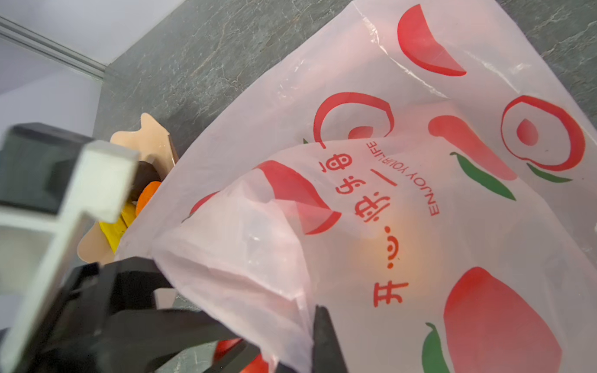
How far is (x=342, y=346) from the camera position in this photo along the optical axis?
0.104 metres

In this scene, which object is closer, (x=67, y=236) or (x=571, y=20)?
(x=67, y=236)

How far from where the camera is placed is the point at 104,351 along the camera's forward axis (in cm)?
12.8

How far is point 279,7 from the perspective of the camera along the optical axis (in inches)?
16.28

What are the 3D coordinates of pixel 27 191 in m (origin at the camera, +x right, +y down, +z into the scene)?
(-0.106, 0.001, 0.119)

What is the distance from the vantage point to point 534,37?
22.1cm

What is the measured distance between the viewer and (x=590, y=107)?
0.643 feet

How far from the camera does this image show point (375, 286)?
0.121 meters

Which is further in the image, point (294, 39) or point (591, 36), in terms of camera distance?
point (294, 39)

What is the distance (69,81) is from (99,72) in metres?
0.073

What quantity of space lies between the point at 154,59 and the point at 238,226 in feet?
2.124

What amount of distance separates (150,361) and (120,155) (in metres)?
0.087

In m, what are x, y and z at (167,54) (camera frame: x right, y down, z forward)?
(-0.269, -0.259, 0.593)

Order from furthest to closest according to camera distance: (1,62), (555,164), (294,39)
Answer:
(1,62) → (294,39) → (555,164)

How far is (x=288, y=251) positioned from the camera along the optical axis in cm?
10.4

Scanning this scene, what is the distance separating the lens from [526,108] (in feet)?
0.678

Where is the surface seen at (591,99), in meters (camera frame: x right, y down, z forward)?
(0.210, -0.059, 0.196)

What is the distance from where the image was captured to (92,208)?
129mm

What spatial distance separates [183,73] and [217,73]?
0.109m

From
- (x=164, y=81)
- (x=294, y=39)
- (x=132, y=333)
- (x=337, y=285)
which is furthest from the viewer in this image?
(x=164, y=81)

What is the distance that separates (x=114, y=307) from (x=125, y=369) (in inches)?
1.50

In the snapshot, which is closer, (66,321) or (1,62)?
(66,321)

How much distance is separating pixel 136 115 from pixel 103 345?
0.596 metres
